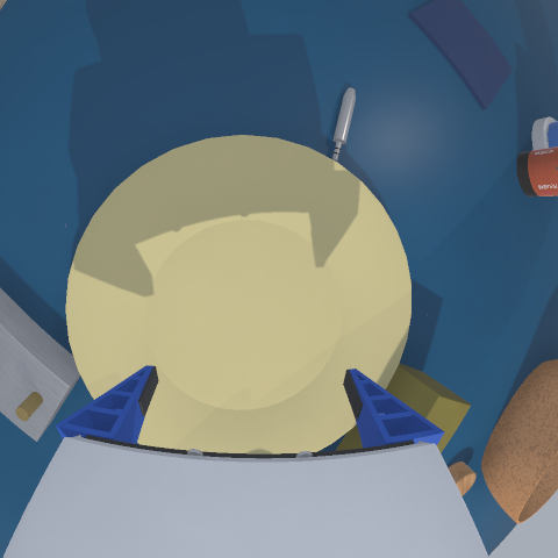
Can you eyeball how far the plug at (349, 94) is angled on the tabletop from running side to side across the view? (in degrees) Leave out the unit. 73
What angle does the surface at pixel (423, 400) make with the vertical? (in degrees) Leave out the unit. 0
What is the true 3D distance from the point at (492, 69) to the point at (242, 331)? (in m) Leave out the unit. 0.347
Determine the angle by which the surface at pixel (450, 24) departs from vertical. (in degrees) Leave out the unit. 90
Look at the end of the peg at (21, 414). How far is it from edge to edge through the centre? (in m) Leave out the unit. 0.009
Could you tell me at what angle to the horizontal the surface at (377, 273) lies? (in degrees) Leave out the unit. 17
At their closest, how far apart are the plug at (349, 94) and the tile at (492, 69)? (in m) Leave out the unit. 0.121
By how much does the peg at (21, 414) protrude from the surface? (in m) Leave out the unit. 0.020
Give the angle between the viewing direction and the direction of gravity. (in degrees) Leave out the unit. 16
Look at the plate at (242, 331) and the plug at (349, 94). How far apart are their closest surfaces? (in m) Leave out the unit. 0.014
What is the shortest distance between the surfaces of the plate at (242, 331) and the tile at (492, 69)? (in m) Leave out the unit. 0.174
